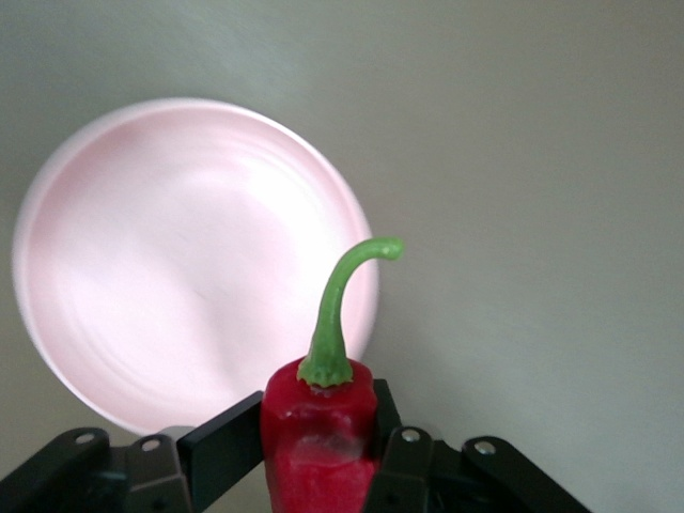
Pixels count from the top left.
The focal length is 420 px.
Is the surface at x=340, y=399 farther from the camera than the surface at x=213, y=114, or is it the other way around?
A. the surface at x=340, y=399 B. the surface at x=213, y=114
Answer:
B.
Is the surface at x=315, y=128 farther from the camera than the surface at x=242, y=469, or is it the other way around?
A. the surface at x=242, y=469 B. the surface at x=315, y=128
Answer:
B.
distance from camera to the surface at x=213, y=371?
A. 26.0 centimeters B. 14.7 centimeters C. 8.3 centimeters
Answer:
A.
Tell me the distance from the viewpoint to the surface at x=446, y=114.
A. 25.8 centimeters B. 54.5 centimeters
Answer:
A.
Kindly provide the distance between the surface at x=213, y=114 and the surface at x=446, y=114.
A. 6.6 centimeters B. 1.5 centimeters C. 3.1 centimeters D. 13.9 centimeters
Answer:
D.
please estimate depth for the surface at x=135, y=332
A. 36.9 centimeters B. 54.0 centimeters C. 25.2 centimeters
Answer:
C.
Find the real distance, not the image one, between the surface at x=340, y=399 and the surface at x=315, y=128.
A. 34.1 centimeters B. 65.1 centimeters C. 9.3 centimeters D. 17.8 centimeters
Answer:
D.
